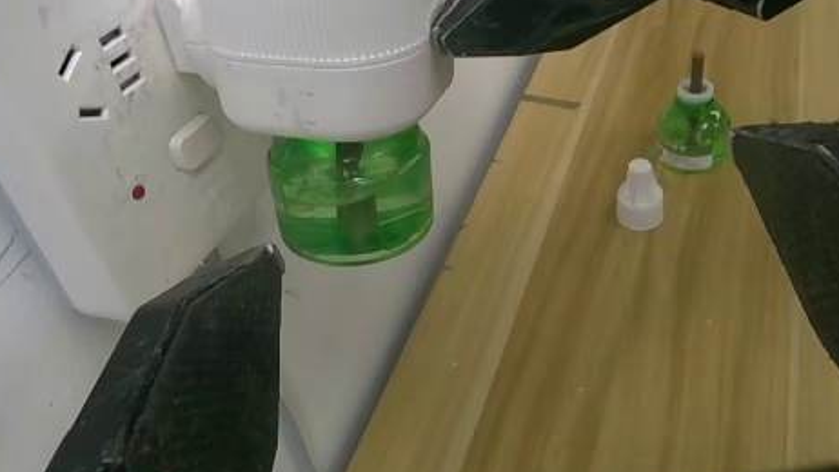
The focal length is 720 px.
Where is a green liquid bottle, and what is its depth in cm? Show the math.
Pixel: (349, 195)
Endpoints: (274, 205), (431, 191)
Apparent size = sqrt((431 - 274)^2 + (205 - 191)^2) = 158 px
Physical size: about 4.0 cm
Distance from the camera = focal length * physical size / apparent size = 720 * 4.0 / 158 = 18.2 cm
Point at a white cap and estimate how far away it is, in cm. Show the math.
Pixel: (640, 198)
Endpoints: (640, 158), (640, 231)
Apparent size = 231 - 158 = 73 px
Physical size: about 4.3 cm
Distance from the camera = focal length * physical size / apparent size = 720 * 4.3 / 73 = 42.4 cm
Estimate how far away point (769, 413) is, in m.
0.330
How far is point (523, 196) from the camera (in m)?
0.450
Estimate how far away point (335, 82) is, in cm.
15.3
